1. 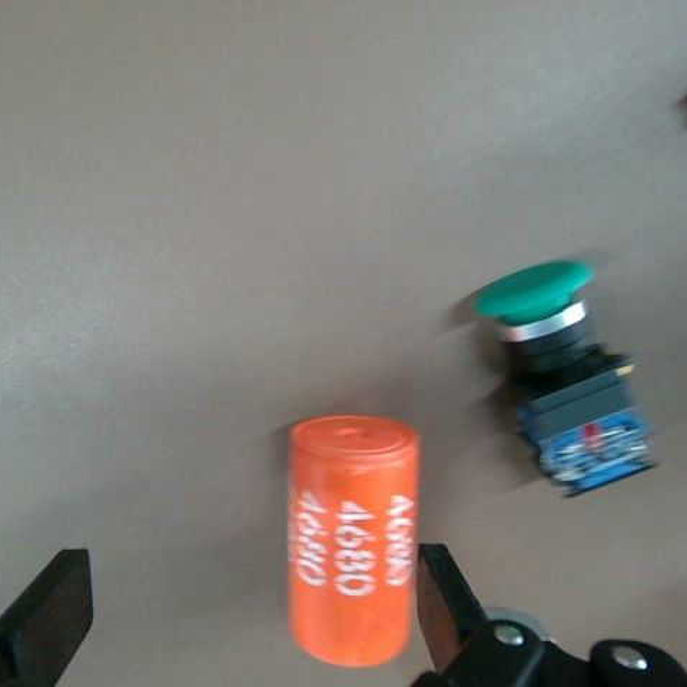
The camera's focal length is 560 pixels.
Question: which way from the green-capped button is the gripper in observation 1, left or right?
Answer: Left.

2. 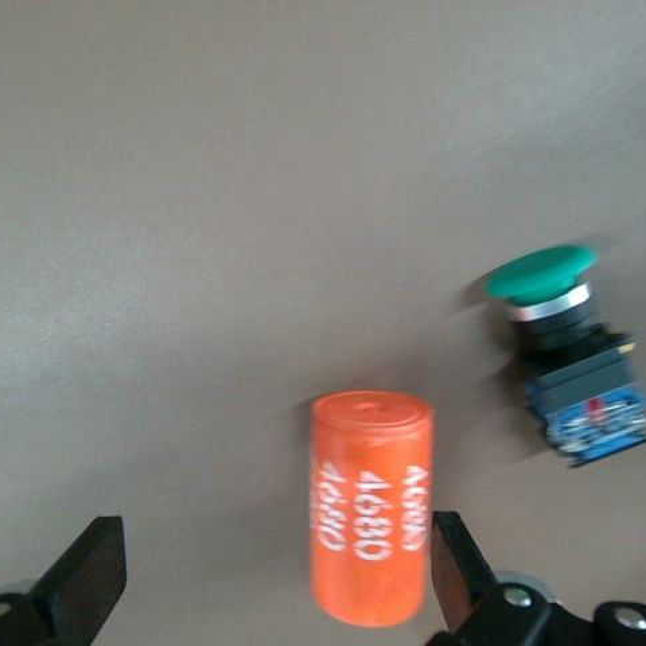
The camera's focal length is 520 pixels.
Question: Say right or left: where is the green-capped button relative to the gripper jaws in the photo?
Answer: Right.

